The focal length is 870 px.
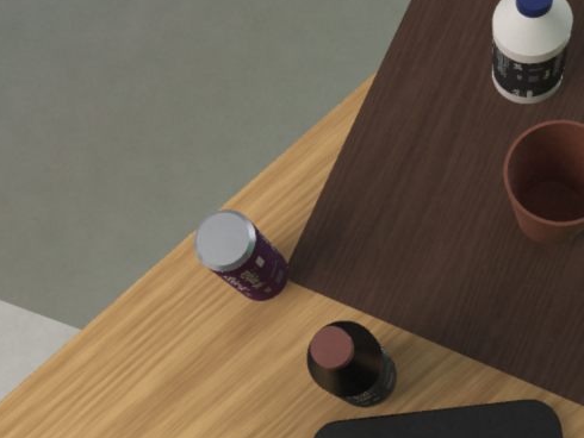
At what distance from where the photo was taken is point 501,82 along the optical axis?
82.1cm

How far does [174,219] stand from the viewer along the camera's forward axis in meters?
1.61

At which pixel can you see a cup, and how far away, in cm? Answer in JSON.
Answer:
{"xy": [559, 179], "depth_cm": 79.6}

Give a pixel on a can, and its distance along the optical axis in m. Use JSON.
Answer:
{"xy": [241, 255], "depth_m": 0.710}

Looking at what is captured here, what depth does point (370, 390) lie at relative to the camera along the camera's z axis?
27.14 inches

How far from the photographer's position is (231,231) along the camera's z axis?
2.354ft

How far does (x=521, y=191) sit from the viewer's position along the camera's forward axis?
0.79 metres

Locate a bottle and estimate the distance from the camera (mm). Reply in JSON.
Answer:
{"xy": [530, 42], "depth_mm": 734}

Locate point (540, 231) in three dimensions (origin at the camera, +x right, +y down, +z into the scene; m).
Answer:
(0.210, 0.011, 0.732)

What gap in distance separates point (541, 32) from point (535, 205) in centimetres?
16.2

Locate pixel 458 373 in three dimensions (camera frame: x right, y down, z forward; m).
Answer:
(0.150, 0.139, 0.778)

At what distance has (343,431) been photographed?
77.5 centimetres

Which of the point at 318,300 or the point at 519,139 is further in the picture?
the point at 318,300

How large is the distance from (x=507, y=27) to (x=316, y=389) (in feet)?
1.19

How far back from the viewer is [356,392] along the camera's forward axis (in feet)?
2.18

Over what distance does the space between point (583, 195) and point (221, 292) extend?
1.153ft

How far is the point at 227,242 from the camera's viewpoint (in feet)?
2.35

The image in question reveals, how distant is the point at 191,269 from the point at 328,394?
18.5 centimetres
